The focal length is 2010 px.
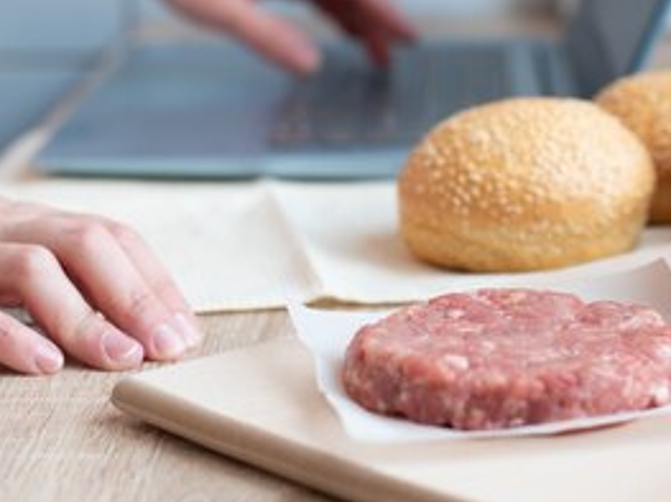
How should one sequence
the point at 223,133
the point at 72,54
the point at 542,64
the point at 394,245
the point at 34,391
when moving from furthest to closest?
1. the point at 72,54
2. the point at 542,64
3. the point at 223,133
4. the point at 394,245
5. the point at 34,391

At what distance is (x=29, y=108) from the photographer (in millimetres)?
2102

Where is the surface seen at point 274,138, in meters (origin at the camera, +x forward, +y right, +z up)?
(1.35, -0.04, 0.07)

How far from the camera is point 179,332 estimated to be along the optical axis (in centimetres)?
89

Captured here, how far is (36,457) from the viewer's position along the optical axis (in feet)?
2.53

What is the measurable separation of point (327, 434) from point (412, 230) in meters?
0.27

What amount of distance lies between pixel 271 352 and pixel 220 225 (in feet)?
0.95

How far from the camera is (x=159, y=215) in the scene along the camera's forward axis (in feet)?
3.79

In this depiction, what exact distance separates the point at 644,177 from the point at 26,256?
0.31 meters

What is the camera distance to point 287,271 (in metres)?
1.01

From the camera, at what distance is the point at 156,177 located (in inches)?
49.3

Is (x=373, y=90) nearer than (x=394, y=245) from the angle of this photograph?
No

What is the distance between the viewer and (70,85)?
210 centimetres

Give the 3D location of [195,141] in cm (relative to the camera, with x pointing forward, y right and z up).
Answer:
(134, -9, 7)

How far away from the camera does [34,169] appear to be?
1.30 m

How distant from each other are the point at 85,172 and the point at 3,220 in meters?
0.34

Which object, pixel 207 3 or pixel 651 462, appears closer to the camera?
pixel 651 462

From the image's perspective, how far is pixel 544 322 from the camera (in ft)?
2.60

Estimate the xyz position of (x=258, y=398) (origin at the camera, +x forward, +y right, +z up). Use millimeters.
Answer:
(785, -29, -57)

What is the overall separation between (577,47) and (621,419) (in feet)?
2.86

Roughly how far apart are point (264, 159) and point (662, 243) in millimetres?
319

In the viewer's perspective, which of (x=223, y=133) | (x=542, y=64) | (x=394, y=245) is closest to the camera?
(x=394, y=245)

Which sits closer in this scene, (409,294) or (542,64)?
(409,294)
